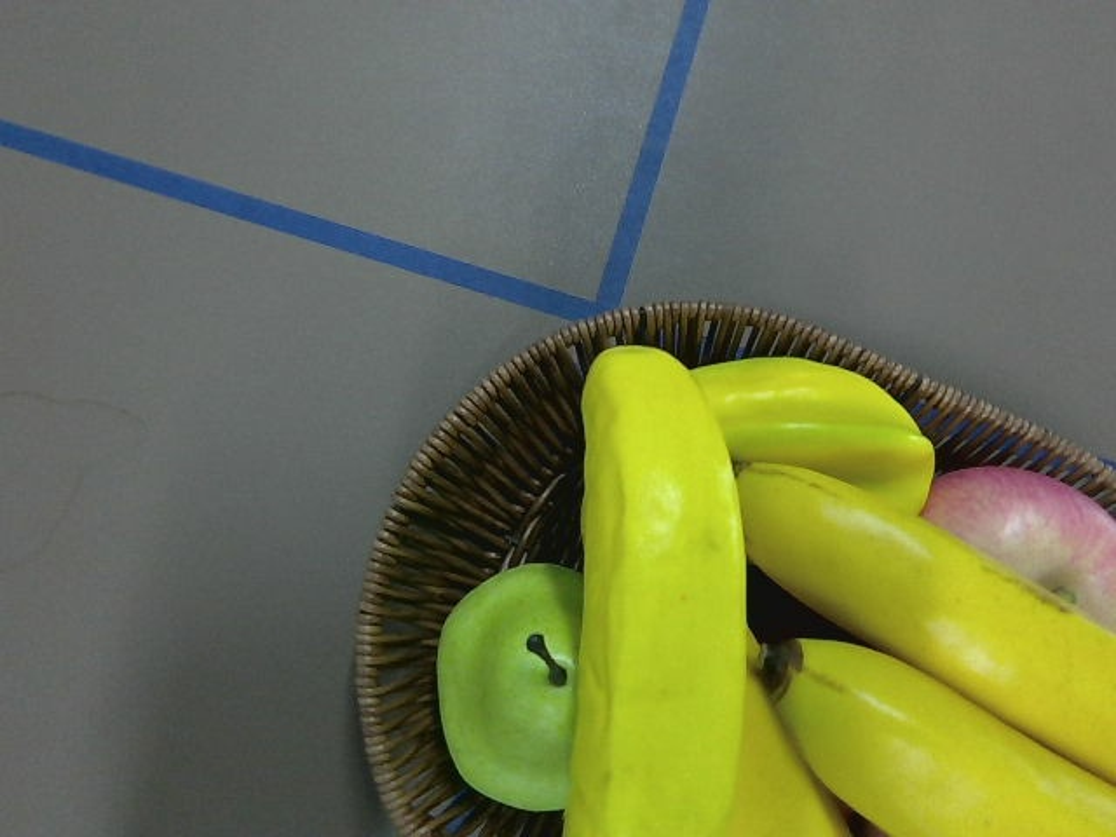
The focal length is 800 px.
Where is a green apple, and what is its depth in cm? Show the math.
Position in the image: (510, 637)
Endpoints: (497, 799), (514, 569)
Span in the image = √((514 − 497)² + (799 − 569)²) = 231 px
Actual span ≈ 6.8 cm
Distance = focal length × actual span / span in the image = 800 × 6.8 / 231 = 23.5 cm
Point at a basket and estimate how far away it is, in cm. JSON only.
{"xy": [485, 501], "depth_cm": 29.5}
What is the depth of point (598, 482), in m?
0.211
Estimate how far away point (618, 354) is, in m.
0.240
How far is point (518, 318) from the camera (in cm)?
32.2
